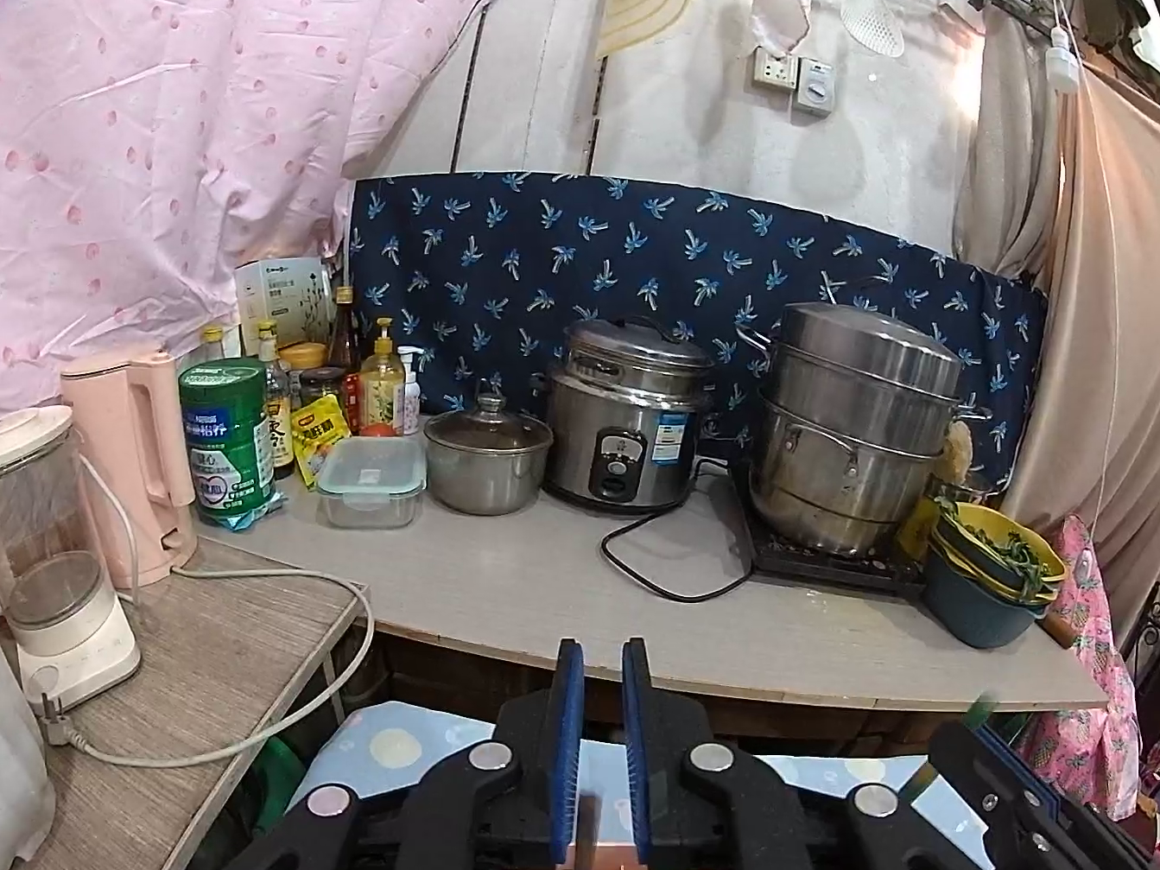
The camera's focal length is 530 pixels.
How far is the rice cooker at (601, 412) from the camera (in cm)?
78.6
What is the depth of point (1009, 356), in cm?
80.0
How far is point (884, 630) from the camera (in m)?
0.633
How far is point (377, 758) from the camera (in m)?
0.402
